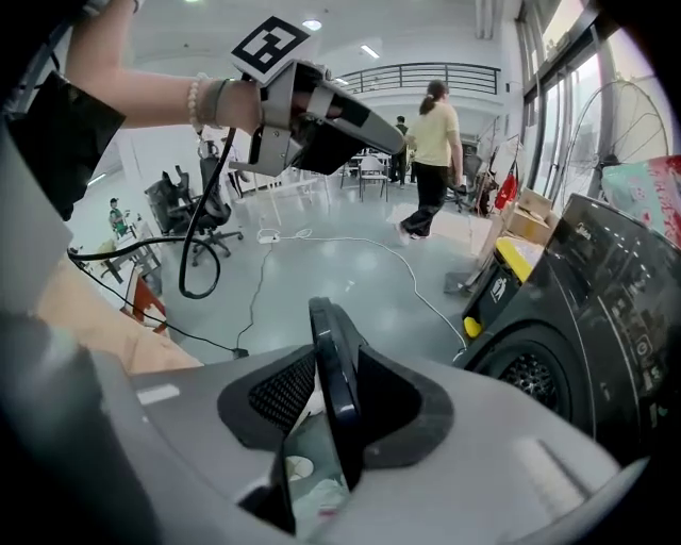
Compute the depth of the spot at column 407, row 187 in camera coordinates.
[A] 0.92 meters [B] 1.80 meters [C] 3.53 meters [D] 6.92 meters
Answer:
[C]
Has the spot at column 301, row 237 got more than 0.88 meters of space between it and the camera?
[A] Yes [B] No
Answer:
[A]
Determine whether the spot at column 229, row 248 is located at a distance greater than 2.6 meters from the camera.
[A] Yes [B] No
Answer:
[B]
